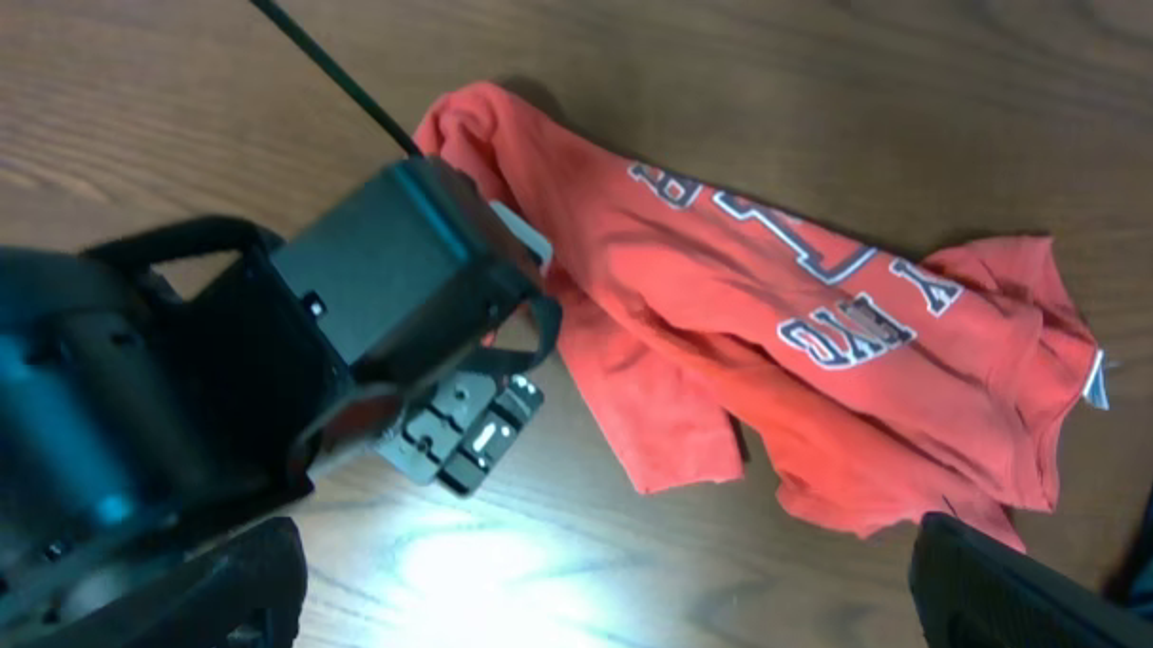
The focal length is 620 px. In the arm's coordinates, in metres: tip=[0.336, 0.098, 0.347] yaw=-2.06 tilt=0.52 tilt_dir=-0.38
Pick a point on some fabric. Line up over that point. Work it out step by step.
Fabric: at (901, 369)
Spot straight below the gripper: (634, 433)
Gap right in the picture: about 0.168 m
Gap up in the picture: about 0.045 m
Picture right, in the arm's axes = (cos(yaw), sin(yaw)) = (cos(-2.06), sin(-2.06)) = (-0.470, -0.883)
Picture up, in the arm's axes = (-sin(yaw), cos(yaw)) = (0.883, -0.470)
Move = gap right * picture right + gap up * picture up = 0.168 * (-0.470, -0.883) + 0.045 * (0.883, -0.470) = (-0.039, -0.169) m
New position = tip + move = (0.336, 0.098) + (-0.039, -0.169) = (0.297, -0.071) m
Distance to move = sqrt((-0.039)^2 + (-0.169)^2) = 0.173 m
Lined up before moving (within 0.02 m)? 0.173 >= 0.02, so no
